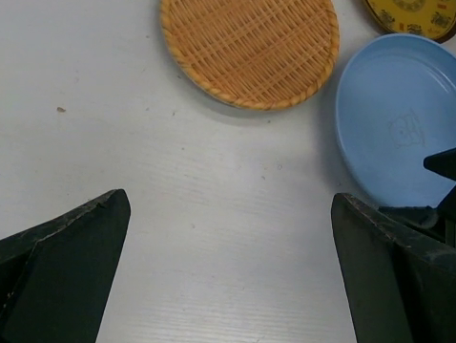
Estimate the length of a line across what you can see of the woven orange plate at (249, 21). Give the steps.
True span ≈ 17.7 cm
Opposite edges: (160, 23), (338, 23)
Span in pixels = 338 − 160 = 178 px
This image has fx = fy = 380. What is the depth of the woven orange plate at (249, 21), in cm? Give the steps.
Distance = focal length × true span ÷ span in pixels = 380 × 17.7 ÷ 178 = 37.8 cm
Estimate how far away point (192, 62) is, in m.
0.332
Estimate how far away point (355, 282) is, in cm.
11.8
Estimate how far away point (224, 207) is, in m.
0.338
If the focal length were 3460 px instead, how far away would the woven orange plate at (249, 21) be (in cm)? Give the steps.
Distance = focal length × true span ÷ span in pixels = 3460 × 17.7 ÷ 178 = 344.1 cm
